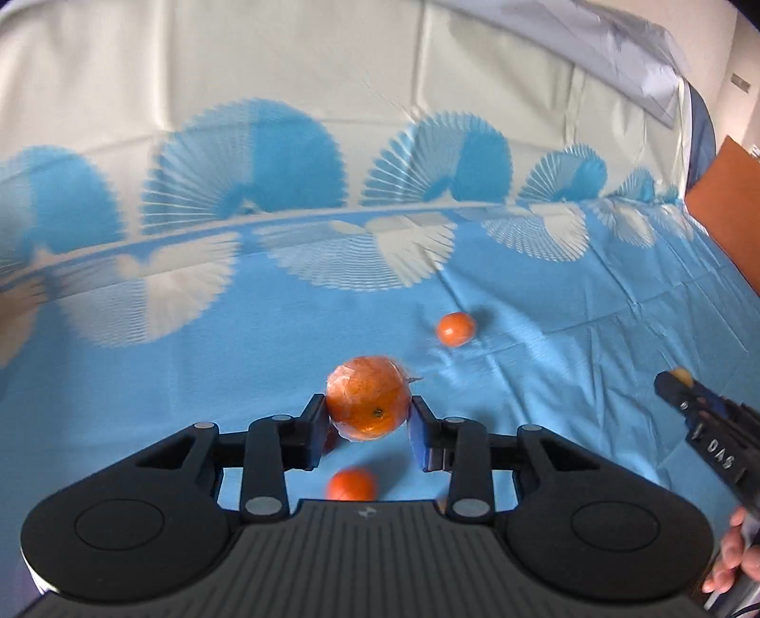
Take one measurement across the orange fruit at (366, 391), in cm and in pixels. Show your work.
Physical size ≈ 3.3 cm
Edge pixels: (358, 357), (377, 438)
Size in pixels = sqrt((377 - 358)^2 + (438 - 357)^2) = 83 px
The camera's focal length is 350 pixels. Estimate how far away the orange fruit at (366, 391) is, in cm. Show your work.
Distance from the camera = focal length * physical size / size in pixels = 350 * 3.3 / 83 = 13.9 cm
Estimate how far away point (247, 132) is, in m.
0.347
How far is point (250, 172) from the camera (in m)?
0.379
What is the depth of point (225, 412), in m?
0.283
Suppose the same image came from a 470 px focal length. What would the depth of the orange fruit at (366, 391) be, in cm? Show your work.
Distance from the camera = focal length * physical size / size in pixels = 470 * 3.3 / 83 = 18.7 cm
